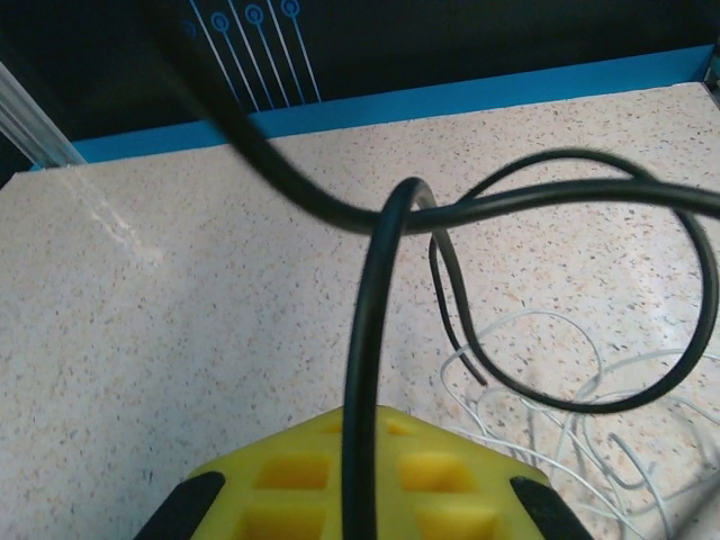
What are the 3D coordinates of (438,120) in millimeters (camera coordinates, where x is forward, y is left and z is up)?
(385, -69, 131)

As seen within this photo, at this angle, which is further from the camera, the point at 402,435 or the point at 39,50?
the point at 39,50

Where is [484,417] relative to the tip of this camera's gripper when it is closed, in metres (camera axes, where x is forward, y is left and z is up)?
(0.125, -0.061, -0.040)

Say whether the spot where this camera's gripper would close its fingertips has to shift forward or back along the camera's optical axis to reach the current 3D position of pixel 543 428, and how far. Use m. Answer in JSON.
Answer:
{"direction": "forward", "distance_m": 0.115}

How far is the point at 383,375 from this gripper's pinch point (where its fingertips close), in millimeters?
154

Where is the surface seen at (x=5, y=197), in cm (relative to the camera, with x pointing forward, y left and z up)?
(48.7, 39.9, 8.1)

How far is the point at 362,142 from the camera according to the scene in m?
0.391

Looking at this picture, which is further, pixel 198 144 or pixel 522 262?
pixel 198 144

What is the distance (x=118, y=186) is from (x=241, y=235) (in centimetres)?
18.8

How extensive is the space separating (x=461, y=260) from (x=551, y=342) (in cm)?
7.6

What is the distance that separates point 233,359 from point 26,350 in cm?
17.6

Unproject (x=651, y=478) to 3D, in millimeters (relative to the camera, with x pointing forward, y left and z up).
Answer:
(185, -125, -90)

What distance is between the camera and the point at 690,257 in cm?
24.6

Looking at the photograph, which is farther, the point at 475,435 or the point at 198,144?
the point at 198,144

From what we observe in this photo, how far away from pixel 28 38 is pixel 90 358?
1.235 ft

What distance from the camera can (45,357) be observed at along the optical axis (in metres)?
0.315

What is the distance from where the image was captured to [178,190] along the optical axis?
1.350 ft

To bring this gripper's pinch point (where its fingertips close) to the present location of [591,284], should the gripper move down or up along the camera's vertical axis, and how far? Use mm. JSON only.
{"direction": "up", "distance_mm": 26}

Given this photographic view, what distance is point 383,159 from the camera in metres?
0.369

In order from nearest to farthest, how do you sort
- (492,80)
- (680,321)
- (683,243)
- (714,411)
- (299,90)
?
1. (714,411)
2. (680,321)
3. (683,243)
4. (492,80)
5. (299,90)

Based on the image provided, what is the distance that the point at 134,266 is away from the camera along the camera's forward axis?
1.170 feet

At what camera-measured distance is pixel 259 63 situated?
0.447m

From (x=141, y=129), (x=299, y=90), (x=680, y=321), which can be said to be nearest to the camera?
(x=680, y=321)

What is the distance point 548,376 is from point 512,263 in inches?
2.99

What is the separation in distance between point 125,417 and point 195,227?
164mm

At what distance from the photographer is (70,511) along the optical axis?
9.32 inches

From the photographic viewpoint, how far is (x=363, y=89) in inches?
17.92
